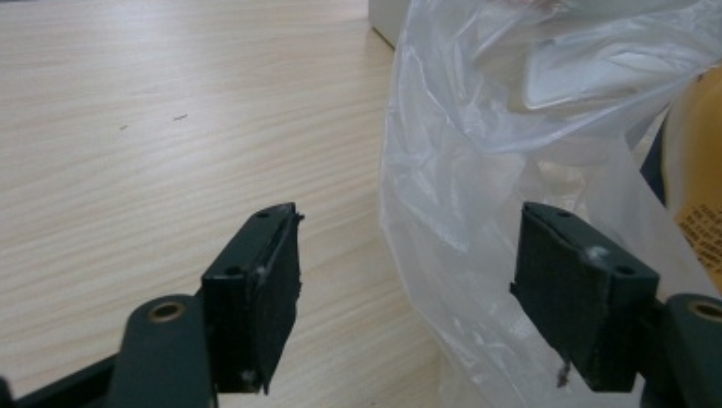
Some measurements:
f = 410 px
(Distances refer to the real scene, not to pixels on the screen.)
Q: Calculate the distance from the point at x=38, y=292 to the point at x=528, y=356.
A: ~209 millimeters
Q: which one is more distant the point at x=403, y=307 or the point at x=389, y=399
A: the point at x=403, y=307
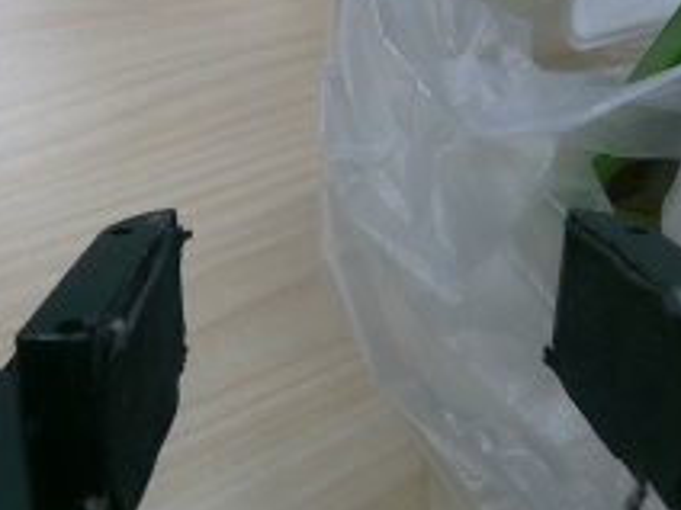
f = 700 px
Q: Calculate the distance from the point at x=62, y=33 to the point at x=261, y=277.
A: ~147 millimeters
Q: which one is more distant the point at x=313, y=149 or the point at x=261, y=277
A: the point at x=313, y=149
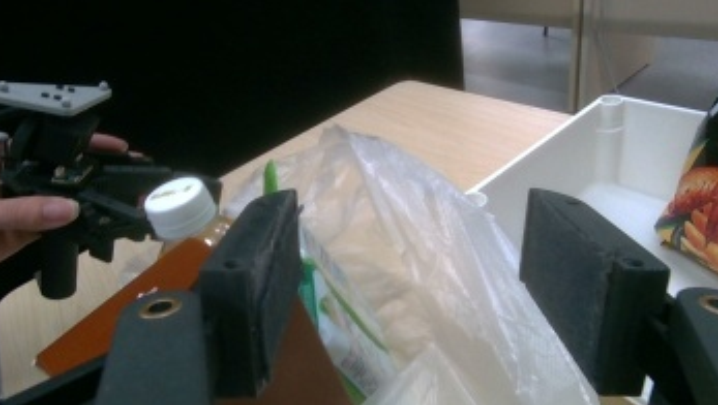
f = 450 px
Q: Calculate the distance from the point at x=247, y=238 to the point at x=367, y=46.
A: ~1552 millimeters
Q: which one is more distant the point at x=371, y=36 or the point at x=214, y=187
A: the point at x=371, y=36
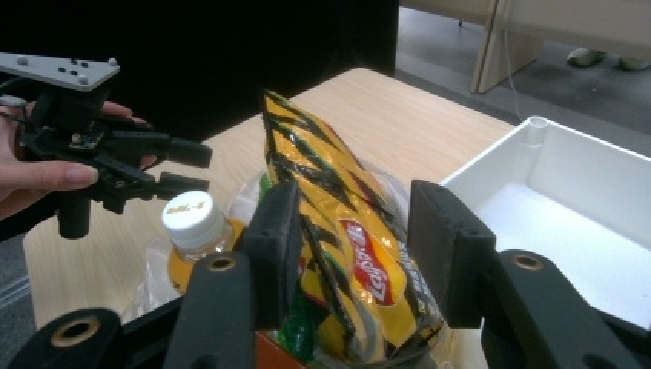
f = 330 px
Q: Calculate the distance from the point at x=524, y=203 to the point at x=605, y=186.
A: ~72 millimeters
Q: which one is more distant the point at x=484, y=71 or the point at x=20, y=114
A: the point at x=484, y=71
